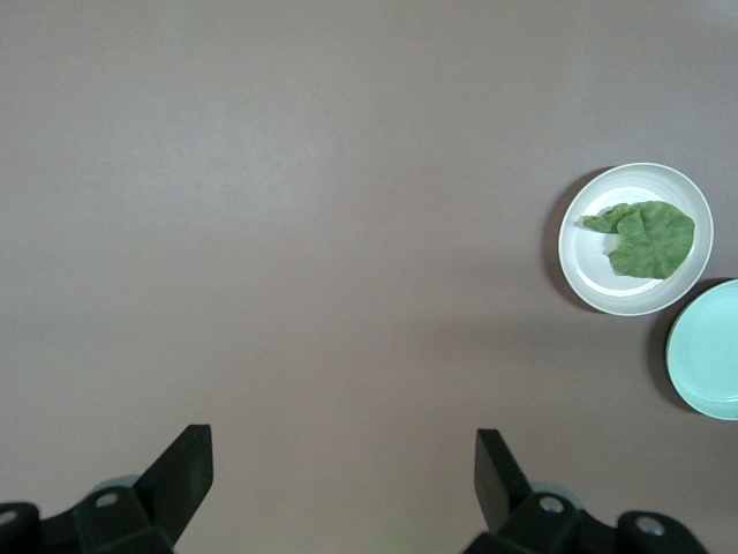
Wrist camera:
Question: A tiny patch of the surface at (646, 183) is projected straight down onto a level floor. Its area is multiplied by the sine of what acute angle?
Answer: approximately 71°

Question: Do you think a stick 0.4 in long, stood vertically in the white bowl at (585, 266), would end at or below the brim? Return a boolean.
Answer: true

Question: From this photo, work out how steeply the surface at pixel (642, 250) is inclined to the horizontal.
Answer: approximately 10°

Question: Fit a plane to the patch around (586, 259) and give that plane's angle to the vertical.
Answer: approximately 81°

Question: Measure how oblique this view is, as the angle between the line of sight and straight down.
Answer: approximately 9°

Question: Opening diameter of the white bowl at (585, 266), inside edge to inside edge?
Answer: approximately 7.3 in

